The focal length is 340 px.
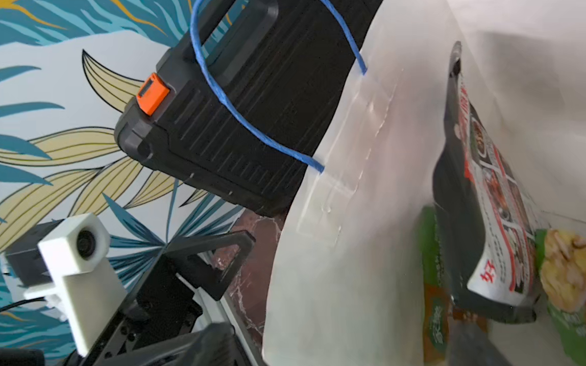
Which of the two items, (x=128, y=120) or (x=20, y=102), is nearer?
(x=128, y=120)

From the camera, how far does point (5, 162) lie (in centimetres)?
51.7

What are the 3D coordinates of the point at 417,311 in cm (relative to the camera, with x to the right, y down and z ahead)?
(12.3, 11.6, 33.7)

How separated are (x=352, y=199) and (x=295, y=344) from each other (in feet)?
0.313

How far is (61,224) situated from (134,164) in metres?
0.358

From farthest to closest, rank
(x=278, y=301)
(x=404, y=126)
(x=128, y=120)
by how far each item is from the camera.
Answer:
(x=128, y=120)
(x=404, y=126)
(x=278, y=301)

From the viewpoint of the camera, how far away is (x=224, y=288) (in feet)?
1.117

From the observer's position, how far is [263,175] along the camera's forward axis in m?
0.534

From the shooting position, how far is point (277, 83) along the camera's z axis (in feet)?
1.518

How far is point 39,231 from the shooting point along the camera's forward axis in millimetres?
267

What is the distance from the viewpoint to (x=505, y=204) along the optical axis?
0.847 feet

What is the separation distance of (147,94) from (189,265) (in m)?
0.206

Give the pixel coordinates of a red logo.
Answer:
(482, 187)

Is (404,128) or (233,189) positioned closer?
(404,128)

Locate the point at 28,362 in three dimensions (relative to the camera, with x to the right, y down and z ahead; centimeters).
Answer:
(-19.0, 12.0, 29.5)

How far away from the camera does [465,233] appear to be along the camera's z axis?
197mm

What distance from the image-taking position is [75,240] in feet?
0.833

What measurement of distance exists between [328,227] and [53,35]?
448 millimetres
